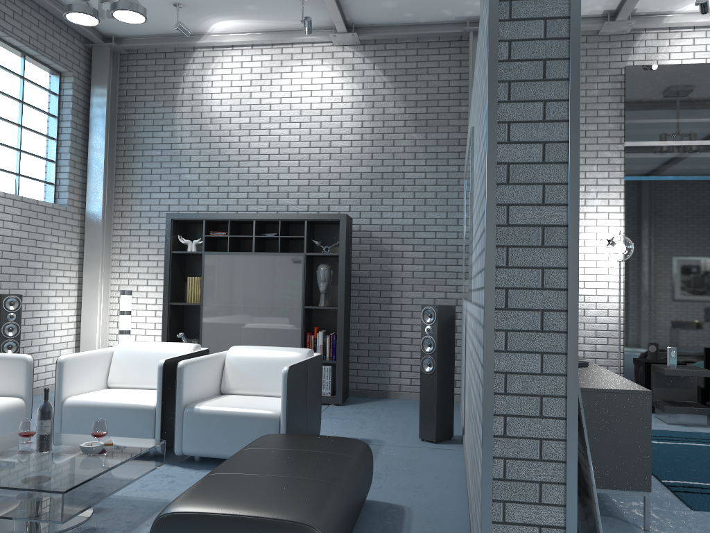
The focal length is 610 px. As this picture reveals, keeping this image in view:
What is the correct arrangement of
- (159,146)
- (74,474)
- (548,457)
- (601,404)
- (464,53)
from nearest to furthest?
(548,457) < (74,474) < (601,404) < (464,53) < (159,146)

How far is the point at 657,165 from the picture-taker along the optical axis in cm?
617

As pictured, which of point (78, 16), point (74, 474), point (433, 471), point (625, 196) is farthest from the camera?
point (625, 196)

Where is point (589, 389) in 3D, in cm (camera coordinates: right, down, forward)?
(117, 61, 307)

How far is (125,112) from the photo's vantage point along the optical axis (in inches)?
286

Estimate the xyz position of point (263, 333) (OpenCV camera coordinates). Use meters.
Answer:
(-0.94, 0.68, 6.27)

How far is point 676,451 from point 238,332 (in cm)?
405

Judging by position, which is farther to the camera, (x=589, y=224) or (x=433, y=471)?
(x=589, y=224)

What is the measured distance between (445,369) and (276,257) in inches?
91.3

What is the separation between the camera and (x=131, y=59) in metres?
7.27

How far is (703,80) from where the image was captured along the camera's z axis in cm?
614

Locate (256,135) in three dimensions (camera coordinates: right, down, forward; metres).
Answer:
(-1.12, -1.49, 6.99)

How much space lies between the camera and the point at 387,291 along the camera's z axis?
668 cm

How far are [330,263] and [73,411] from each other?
123 inches

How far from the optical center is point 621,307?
6.30m

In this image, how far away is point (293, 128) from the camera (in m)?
6.93

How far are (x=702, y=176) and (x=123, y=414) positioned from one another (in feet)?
18.7

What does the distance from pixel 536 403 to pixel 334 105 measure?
5.36 metres

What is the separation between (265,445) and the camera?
3112 mm

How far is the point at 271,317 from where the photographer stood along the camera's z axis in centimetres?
626

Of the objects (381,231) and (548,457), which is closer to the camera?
(548,457)

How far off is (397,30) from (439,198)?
1.84 meters

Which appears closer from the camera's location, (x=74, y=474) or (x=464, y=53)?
(x=74, y=474)
